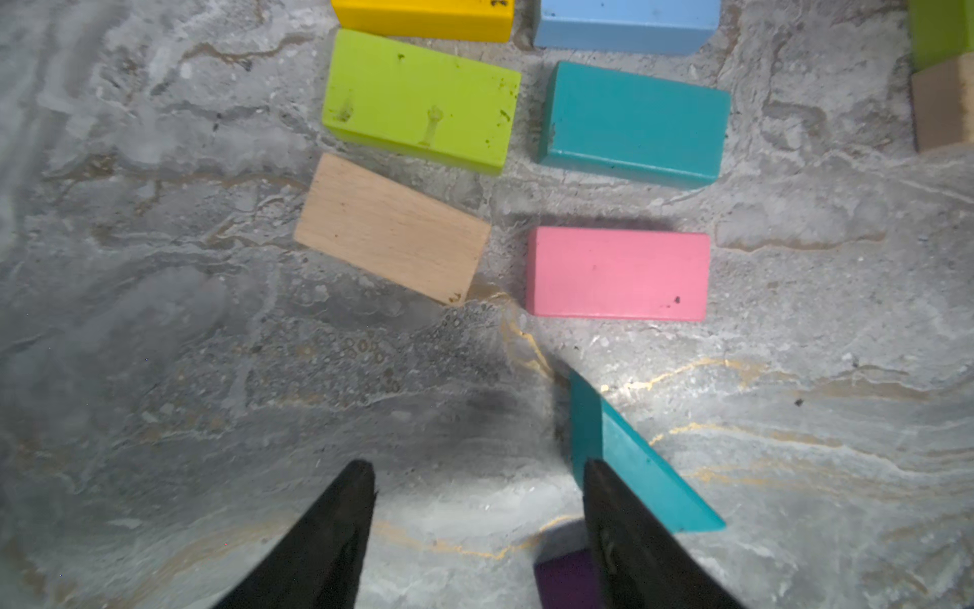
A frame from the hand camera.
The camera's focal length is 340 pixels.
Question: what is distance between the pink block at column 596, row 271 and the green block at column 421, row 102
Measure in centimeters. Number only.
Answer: 7.8

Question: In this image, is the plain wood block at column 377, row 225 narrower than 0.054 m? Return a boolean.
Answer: true

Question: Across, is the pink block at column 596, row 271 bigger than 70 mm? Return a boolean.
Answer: false

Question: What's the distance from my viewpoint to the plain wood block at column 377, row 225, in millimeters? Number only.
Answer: 112

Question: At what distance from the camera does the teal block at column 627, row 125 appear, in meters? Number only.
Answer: 0.113

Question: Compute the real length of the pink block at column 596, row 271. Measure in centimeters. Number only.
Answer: 6.2

